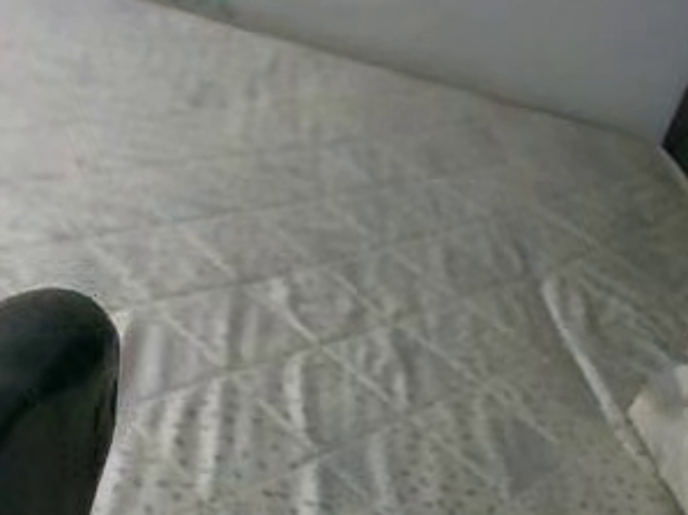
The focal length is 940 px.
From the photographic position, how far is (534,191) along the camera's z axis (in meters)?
1.12

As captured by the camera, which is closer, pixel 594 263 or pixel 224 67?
pixel 594 263

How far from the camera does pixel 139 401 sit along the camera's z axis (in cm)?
62.1

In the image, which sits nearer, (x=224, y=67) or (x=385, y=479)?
(x=385, y=479)

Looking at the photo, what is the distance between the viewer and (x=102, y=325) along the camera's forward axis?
0.310 ft

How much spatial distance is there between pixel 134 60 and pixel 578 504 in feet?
2.35

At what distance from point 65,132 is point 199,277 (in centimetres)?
24.3

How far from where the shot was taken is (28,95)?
3.097ft

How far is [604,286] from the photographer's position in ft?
3.17

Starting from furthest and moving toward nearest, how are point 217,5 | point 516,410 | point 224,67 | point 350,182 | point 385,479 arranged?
1. point 217,5
2. point 224,67
3. point 350,182
4. point 516,410
5. point 385,479

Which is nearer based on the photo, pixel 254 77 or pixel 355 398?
pixel 355 398

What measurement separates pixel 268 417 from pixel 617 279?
49.5 centimetres

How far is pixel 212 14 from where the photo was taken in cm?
132.1

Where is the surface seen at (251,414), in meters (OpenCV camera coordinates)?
(-0.063, 0.108, 0.642)

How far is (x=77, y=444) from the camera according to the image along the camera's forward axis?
0.285 feet

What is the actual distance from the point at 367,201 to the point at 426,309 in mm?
180

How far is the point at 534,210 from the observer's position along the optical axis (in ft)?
3.53

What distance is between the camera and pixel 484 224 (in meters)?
1.01

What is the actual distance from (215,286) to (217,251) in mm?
53

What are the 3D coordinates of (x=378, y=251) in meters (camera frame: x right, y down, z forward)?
(0.033, -0.005, 0.888)

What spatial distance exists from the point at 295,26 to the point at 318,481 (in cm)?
86.3

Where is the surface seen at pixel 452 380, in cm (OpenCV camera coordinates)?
(8.7, 9.9, 74.9)

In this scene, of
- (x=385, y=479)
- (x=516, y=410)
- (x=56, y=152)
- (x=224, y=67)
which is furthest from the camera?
(x=224, y=67)
